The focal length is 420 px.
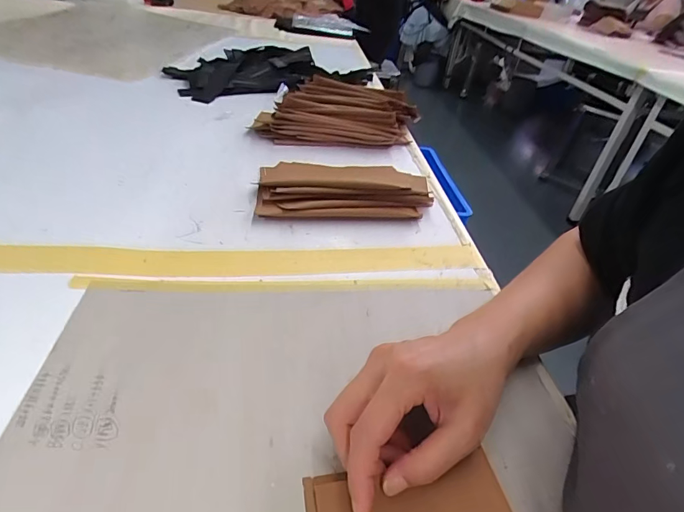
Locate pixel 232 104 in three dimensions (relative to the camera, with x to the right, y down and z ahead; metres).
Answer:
(-0.217, -0.299, 0.831)

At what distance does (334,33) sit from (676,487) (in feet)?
4.886

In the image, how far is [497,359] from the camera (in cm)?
26.9

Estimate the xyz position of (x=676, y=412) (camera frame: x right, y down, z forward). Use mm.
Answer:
(136, 64, 171)

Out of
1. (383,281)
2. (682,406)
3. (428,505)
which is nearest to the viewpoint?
(682,406)

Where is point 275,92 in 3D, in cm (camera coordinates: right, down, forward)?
(-13.5, -32.9, 84.7)

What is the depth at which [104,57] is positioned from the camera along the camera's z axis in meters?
0.882

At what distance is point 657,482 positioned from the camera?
0.552ft

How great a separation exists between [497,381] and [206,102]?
0.711 m

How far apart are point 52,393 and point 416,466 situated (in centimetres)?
24.0

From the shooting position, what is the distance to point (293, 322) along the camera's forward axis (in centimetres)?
35.4

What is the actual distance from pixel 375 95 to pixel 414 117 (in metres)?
0.114

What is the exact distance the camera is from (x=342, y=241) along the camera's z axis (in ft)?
1.536

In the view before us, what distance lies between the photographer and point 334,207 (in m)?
0.483

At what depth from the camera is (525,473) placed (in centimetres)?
26.3

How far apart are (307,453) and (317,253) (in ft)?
0.694

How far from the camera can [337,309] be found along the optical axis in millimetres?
370

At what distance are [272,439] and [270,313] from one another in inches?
4.47

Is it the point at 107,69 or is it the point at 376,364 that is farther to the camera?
the point at 107,69

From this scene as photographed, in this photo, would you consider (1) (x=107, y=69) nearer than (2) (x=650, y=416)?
No

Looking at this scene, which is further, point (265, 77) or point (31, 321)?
point (265, 77)

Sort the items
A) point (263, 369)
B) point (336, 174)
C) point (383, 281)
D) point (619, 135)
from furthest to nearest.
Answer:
point (619, 135), point (336, 174), point (383, 281), point (263, 369)

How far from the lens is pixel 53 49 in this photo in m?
0.936
